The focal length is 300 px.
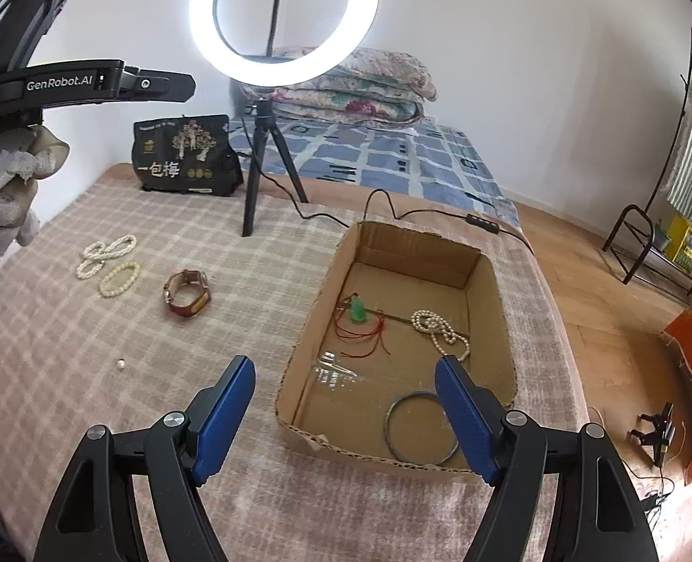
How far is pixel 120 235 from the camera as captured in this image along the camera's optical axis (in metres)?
0.38

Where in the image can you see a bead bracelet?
(119, 278)

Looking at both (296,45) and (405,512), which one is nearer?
(405,512)

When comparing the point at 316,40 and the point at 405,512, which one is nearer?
the point at 405,512

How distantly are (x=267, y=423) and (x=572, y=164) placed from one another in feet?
6.22

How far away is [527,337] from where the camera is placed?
0.32 m

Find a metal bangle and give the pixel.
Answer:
[421,427]

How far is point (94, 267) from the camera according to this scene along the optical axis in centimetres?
31.3

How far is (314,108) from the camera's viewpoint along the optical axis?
991mm

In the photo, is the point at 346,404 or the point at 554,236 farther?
the point at 554,236

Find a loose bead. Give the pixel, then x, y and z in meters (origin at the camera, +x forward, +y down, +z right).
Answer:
(120, 364), at (0.227, 0.084, -0.228)

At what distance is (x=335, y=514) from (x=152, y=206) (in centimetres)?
54.1

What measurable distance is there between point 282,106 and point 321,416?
3.668 ft

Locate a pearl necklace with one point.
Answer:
(435, 326)

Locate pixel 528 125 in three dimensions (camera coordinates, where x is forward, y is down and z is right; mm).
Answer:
(1203, -834, 980)

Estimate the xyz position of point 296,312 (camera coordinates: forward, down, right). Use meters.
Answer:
(0.314, 0.034, -0.053)

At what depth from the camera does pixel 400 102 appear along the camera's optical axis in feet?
3.09

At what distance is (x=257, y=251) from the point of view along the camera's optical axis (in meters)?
0.38

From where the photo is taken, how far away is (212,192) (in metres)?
0.48

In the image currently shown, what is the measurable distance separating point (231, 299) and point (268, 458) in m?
0.18

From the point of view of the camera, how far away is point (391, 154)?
2.642 feet

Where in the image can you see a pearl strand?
(106, 253)

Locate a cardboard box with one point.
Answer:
[486,270]
